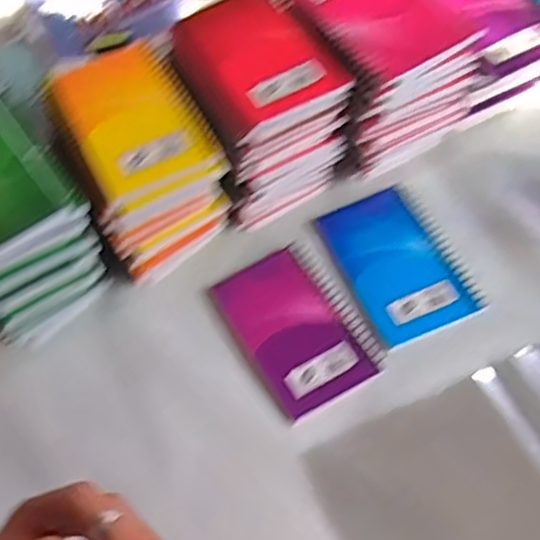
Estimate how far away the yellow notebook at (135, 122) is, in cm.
52.9
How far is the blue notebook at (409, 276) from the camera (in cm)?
56.3
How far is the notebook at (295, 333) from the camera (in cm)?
54.5
